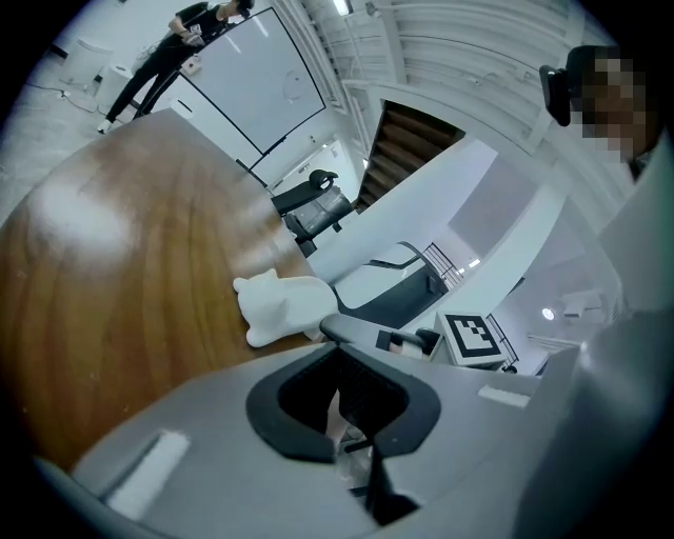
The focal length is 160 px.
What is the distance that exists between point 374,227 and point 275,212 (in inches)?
34.30

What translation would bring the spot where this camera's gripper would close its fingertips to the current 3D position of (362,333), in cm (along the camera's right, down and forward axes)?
(1.7, 0.8, 3.2)

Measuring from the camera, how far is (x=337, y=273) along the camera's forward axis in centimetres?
152.8

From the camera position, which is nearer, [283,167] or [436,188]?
[436,188]

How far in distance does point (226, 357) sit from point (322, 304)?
5.76 inches

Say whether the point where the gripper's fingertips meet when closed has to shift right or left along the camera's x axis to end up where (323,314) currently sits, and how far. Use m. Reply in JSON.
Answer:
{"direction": "left", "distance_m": 0.027}

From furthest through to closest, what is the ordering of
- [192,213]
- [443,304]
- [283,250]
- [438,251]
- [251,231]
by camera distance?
[438,251]
[443,304]
[283,250]
[251,231]
[192,213]

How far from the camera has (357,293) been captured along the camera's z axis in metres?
1.337

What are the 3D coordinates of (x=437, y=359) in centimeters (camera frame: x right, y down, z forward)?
(9.4, 8.6, 12.2)

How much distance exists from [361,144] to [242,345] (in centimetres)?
414.2

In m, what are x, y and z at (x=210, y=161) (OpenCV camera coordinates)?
(-0.391, -0.329, 0.359)

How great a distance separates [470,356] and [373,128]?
3584 millimetres

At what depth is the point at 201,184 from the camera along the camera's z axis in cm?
25.7

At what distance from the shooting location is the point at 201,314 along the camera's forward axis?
12.5 cm

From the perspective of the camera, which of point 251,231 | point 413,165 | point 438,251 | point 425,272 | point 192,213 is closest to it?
point 192,213

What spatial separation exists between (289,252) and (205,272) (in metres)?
0.311

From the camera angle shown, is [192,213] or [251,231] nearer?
[192,213]

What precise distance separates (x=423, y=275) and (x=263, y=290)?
1275 mm

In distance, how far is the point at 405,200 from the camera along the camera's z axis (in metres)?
1.216

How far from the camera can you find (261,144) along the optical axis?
131.0 cm

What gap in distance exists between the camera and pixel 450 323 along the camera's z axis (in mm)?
135

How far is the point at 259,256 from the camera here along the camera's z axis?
29.9cm

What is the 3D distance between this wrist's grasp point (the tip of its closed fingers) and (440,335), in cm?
9.3

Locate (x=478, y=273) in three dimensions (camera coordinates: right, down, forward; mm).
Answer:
(750, 29, 676)

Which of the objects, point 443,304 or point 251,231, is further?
point 443,304

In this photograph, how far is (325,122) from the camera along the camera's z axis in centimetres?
261.9

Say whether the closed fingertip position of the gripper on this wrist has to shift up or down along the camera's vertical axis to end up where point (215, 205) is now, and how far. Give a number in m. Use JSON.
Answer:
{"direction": "up", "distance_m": 0.178}
